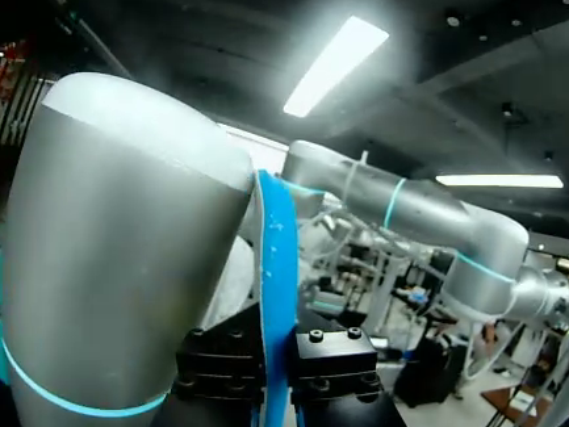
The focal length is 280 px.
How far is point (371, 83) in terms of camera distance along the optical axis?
2774mm

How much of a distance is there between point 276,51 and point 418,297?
2.96m

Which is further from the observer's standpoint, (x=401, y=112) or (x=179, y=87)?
(x=179, y=87)

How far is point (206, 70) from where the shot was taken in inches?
147.50

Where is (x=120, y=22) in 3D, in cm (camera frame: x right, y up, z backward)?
(-221.5, 258.6, -261.6)

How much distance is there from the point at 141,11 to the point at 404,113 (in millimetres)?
3548

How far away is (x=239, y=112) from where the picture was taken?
4.61 meters

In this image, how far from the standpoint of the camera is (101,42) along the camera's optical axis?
2.63m

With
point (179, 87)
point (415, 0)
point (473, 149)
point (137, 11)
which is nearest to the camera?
point (415, 0)

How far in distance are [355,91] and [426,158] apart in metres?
1.93

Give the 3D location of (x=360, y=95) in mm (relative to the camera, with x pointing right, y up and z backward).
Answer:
(946, 1445, -3112)

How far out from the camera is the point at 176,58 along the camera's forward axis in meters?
3.55

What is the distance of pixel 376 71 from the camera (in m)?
2.54

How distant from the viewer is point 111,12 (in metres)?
2.37

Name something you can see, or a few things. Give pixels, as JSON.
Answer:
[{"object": "insole", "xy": [275, 280]}]

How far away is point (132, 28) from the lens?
2.87m

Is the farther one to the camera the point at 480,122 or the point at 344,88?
the point at 344,88

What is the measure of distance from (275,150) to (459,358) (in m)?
3.99
